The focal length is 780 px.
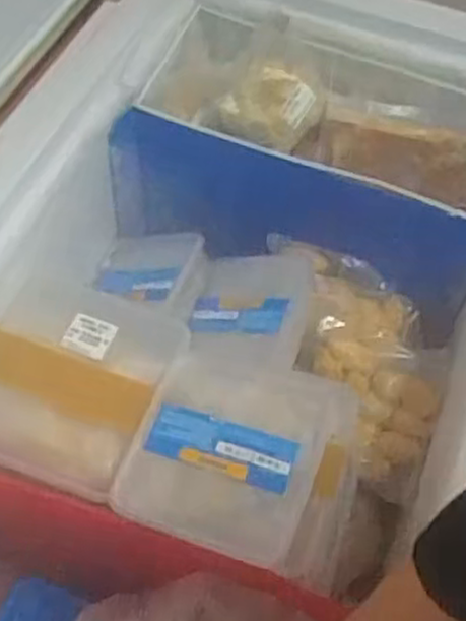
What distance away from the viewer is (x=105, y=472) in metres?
0.761

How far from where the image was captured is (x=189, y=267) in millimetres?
937

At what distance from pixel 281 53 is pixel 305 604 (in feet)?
2.164

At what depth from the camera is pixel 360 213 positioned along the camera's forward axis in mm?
937

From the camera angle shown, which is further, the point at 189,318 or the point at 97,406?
the point at 189,318

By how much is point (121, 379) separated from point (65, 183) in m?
0.293

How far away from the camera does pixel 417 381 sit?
36.32 inches

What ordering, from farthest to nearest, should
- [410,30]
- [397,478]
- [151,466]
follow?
[410,30] > [397,478] > [151,466]

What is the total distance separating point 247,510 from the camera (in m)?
0.685

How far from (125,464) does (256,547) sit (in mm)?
142

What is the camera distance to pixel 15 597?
2.937 ft

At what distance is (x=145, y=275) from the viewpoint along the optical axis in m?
1.013

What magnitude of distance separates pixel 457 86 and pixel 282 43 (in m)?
0.233

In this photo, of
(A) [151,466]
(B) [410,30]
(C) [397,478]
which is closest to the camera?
(A) [151,466]

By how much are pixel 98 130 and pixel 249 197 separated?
19.9 centimetres

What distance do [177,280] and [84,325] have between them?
0.165 meters

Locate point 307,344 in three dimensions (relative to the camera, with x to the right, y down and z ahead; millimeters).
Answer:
(87, 39, 916)

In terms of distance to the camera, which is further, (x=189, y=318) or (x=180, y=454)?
(x=189, y=318)

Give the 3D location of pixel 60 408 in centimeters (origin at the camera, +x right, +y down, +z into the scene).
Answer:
(-17.2, 9.7, 78.3)

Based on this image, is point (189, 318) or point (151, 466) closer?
point (151, 466)

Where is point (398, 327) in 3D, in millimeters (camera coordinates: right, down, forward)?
(211, 22, 988)

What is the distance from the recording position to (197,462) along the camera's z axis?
27.93 inches

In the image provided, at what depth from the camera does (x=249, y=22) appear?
103.5 centimetres
